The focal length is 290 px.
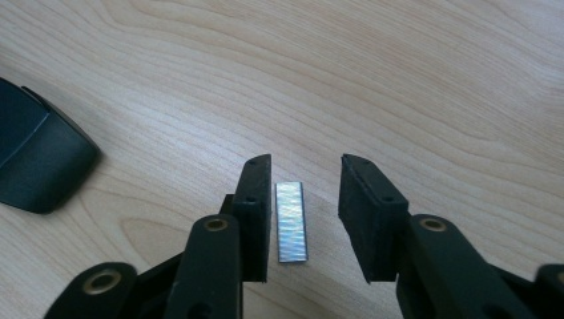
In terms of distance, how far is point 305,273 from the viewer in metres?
0.130

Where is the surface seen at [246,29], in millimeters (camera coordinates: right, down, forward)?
(-21, -79, 177)

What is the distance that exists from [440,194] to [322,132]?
2.61 inches

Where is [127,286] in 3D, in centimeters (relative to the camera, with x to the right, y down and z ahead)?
(-3.0, 2.5, 5.5)

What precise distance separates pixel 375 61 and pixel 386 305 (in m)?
0.129

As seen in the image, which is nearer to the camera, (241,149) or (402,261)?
(402,261)

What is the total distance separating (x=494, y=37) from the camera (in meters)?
0.174

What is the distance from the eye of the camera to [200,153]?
0.150 m

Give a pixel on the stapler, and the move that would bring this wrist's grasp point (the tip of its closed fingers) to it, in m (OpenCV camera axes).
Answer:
(36, 160), offset (-0.123, -0.006, 0.022)

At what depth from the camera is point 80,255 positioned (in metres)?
0.133

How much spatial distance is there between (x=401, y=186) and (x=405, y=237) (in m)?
0.078

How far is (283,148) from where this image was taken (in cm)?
15.1

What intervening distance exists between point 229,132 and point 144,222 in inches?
2.40

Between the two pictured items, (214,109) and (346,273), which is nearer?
(346,273)

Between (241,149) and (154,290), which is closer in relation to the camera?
(154,290)

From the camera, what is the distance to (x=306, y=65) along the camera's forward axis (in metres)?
0.168

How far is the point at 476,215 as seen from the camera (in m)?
0.139

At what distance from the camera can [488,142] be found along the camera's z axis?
0.496ft
